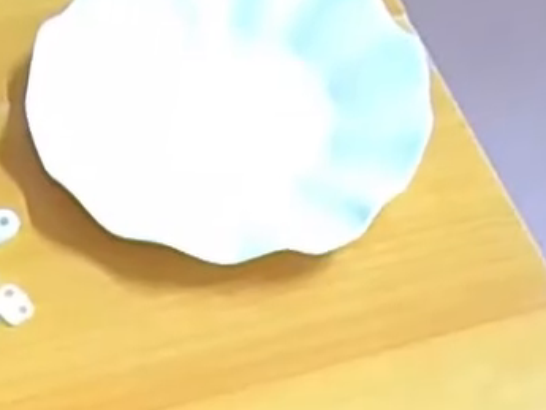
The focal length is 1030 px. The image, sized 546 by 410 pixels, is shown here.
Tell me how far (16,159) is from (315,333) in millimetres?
163

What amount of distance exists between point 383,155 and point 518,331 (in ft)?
0.320

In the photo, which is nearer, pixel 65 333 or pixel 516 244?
pixel 65 333

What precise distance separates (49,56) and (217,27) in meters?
0.090

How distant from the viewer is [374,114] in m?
0.492

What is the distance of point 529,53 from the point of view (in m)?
1.820

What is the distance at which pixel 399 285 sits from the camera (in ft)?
1.517

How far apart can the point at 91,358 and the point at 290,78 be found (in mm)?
180

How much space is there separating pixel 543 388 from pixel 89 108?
238 millimetres

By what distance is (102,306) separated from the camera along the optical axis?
0.439 meters

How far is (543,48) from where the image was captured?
180.9 centimetres

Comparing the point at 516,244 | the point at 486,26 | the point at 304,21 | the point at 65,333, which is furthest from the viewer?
the point at 486,26

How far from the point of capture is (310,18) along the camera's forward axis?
52.8 cm

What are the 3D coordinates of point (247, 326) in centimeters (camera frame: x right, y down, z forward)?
(-1.1, 5.2, 43.9)

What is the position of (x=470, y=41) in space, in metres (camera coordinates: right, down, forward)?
(0.342, -0.283, 1.827)

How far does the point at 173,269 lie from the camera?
448 millimetres

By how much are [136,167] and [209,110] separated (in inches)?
2.20

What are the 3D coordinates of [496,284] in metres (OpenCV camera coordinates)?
(0.099, 0.035, 0.470)

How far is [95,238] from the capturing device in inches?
17.85

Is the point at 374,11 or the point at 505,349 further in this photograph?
the point at 374,11

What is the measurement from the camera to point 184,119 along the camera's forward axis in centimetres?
50.0

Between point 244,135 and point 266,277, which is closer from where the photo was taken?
point 266,277

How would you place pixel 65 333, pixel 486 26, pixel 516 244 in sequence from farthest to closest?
1. pixel 486 26
2. pixel 516 244
3. pixel 65 333
